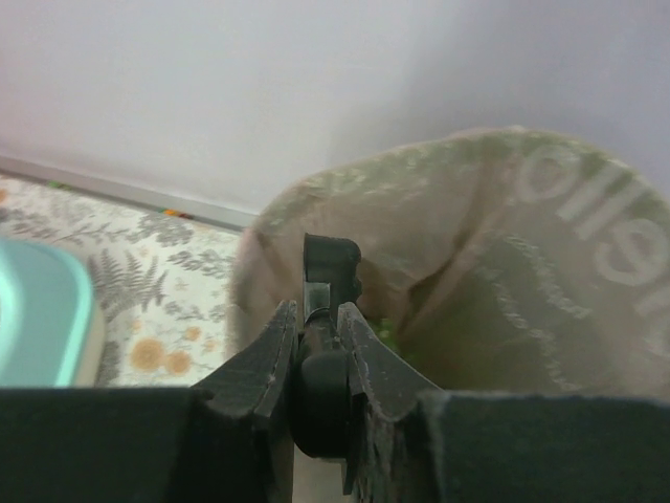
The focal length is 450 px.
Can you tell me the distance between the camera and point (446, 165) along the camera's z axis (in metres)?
0.285

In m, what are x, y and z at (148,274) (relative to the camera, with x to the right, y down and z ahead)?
(-0.242, 0.029, 0.577)

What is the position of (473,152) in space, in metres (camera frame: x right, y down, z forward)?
(0.086, -0.062, 0.285)

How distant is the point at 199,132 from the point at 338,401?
45.5 centimetres

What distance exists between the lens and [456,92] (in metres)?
0.359

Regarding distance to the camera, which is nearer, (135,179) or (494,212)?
(494,212)

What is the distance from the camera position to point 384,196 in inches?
11.40

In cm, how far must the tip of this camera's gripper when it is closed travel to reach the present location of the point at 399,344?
25.0

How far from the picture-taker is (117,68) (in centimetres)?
43.8

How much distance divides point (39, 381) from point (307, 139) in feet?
1.124

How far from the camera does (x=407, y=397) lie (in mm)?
80

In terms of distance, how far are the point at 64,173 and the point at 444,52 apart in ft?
1.934

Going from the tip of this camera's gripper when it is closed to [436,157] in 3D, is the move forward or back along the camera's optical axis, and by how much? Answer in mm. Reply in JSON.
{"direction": "forward", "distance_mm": 131}

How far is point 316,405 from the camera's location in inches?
4.01

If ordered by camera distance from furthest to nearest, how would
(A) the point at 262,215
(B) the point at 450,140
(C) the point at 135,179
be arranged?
(C) the point at 135,179, (B) the point at 450,140, (A) the point at 262,215

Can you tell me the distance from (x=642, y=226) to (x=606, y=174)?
0.036m

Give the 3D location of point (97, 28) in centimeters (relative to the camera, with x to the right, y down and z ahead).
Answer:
(-21.3, -19.9, 39.8)

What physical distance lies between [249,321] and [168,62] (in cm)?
29.4

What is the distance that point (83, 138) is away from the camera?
57.4 cm

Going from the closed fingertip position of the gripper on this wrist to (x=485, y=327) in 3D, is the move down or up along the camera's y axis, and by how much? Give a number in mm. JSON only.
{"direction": "down", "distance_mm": 38}

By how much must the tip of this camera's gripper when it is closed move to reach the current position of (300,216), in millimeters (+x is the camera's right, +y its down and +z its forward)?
(-15, -41, 124)

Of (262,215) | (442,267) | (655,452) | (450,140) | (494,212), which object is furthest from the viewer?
(442,267)

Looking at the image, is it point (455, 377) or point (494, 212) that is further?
point (455, 377)

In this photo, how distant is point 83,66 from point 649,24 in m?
0.479

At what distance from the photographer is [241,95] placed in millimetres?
429

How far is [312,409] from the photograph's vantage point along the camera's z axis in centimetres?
10.2

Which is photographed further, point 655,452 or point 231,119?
point 231,119
